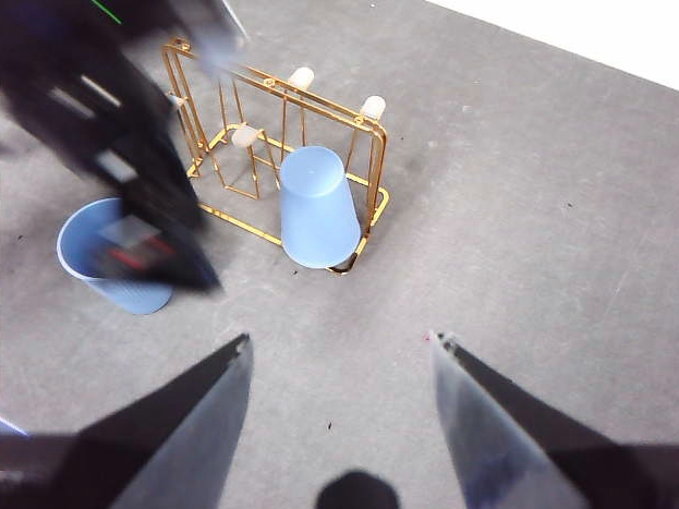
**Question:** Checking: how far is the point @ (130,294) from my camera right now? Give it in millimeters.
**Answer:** 453 mm

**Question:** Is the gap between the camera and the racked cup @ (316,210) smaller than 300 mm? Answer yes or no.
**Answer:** No

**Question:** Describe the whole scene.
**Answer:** A gold wire rack with pale tips stands on a grey surface, with a light blue cup upside down on it. Another blue cup sits to the left, partly behind a blurry dark robotic arm or gripper. Two gripper fingers reach in from the bottom of the view.

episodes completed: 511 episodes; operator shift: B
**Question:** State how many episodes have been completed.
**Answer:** 511 episodes have been completed.

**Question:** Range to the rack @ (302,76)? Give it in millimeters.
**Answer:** 496 mm

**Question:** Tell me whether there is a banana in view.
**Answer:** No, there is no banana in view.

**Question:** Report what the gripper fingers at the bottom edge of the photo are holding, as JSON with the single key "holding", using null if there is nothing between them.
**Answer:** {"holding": null}

